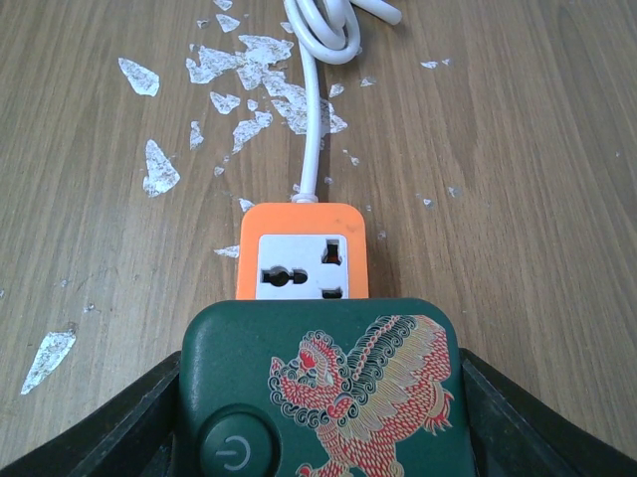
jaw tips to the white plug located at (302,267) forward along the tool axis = 2.2 inches
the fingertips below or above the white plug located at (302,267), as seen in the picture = below
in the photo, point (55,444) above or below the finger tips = below
